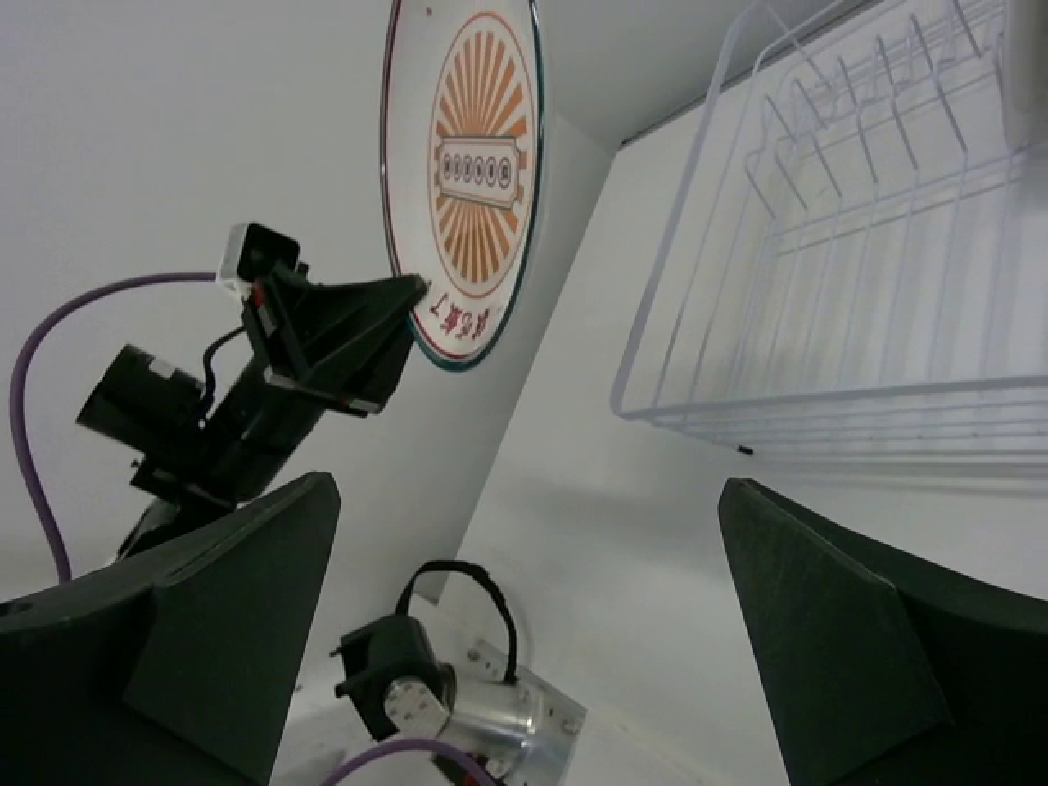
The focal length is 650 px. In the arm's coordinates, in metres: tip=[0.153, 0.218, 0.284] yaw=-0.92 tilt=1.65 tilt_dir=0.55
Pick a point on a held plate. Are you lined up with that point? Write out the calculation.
Held plate: pixel (465, 172)
Where the gripper would land if lowered straight down: right of the image
Gap right in the image ≈ -0.022 m
Gap up in the image ≈ 0.199 m
Image right, in the arm's axes = (cos(yaw), sin(yaw)) = (cos(-0.92), sin(-0.92)) = (0.606, -0.796)
Image up, in the arm's axes = (-sin(yaw), cos(yaw)) = (0.796, 0.606)
Move = gap right × image right + gap up × image up = -0.022 × (0.606, -0.796) + 0.199 × (0.796, 0.606) = (0.145, 0.138) m
New position = tip + move = (0.153, 0.218) + (0.145, 0.138) = (0.298, 0.356) m
Length of the move = √(0.145² + 0.138²) = 0.200 m
Lined up (within 0.02 m)? 0.200 ≥ 0.02, so no
